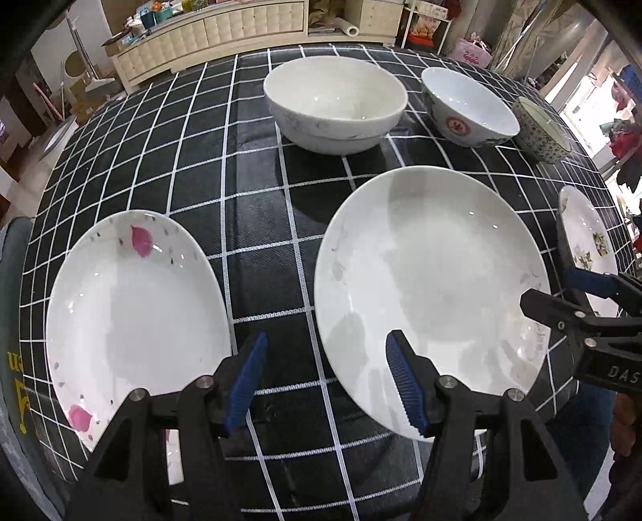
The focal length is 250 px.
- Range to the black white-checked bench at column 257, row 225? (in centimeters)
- 16.9 cm.
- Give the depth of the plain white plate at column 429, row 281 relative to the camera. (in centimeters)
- 15.5 cm.
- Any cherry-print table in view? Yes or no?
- No.
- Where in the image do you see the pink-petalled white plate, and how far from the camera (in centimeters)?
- column 132, row 305, 13.4 cm
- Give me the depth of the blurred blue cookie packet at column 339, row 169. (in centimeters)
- This photo doesn't show any blurred blue cookie packet.
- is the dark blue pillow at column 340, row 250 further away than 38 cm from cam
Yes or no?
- I can't spot any dark blue pillow.
